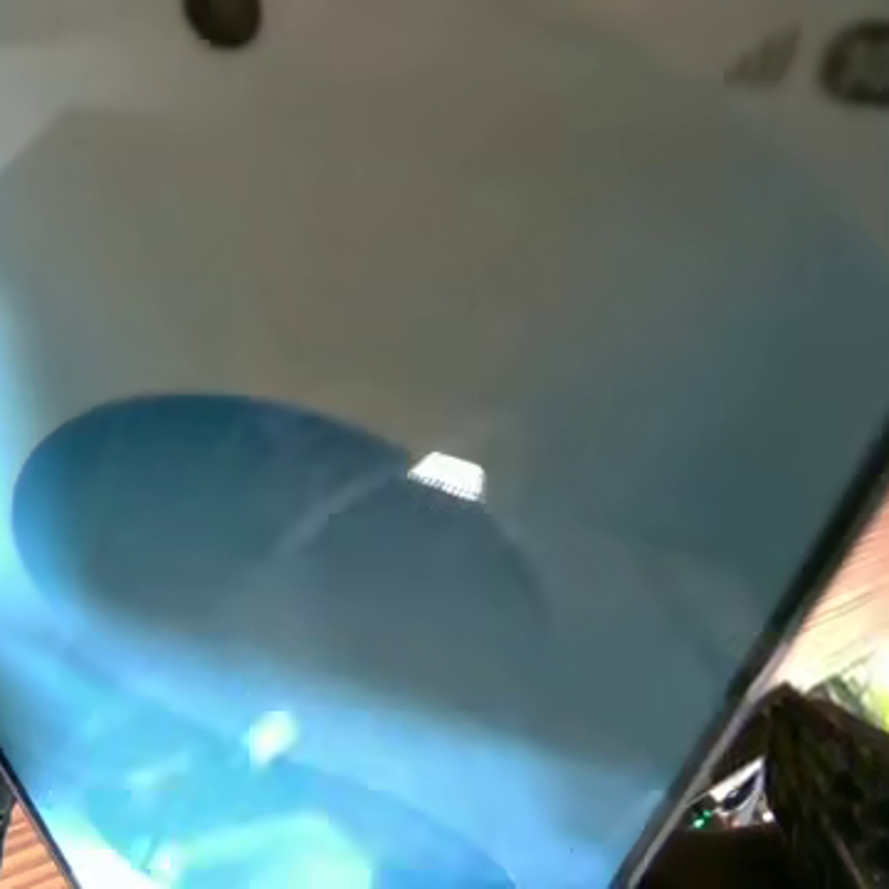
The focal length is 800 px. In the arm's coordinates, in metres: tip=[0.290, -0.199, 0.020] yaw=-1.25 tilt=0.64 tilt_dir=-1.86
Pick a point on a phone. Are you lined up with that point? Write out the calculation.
Phone: pixel (361, 346)
Spot straight below the gripper: (400, 730)
Error right in the picture ≈ 0.001 m
Error up in the picture ≈ 0.053 m
Picture right, in the arm's axes = (cos(yaw), sin(yaw)) = (cos(-1.25), sin(-1.25)) = (0.315, -0.949)
Picture up, in the arm's axes = (-sin(yaw), cos(yaw)) = (0.949, 0.315)
Move = error right × picture right + error up × picture up = 0.001 × (0.315, -0.949) + 0.053 × (0.949, 0.315) = (0.051, 0.016) m
Goal = tip + move = (0.290, -0.199) + (0.051, 0.016) = (0.341, -0.183) m
Length of the move = √(0.051² + 0.016²) = 0.053 m
Lined up (within 0.02 m)? 0.053 ≥ 0.02, so no
